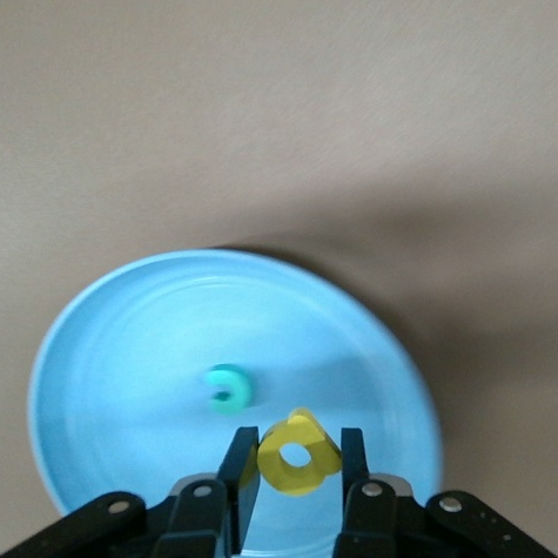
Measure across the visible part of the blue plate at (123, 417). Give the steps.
Actual span ≈ 18.2 cm
Edge pixels: (31, 384), (417, 372)
Span in the image = sqrt((417 - 31)^2 + (384 - 372)^2) = 386 px
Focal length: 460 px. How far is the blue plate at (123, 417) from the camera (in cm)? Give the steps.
Depth = focal length * actual span / span in the image = 460 * 18.2 / 386 = 21.7 cm
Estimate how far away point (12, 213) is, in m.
0.224
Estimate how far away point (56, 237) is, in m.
0.224
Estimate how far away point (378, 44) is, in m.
0.184
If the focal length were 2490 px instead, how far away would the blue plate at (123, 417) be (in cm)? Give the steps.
Depth = focal length * actual span / span in the image = 2490 * 18.2 / 386 = 117.4 cm
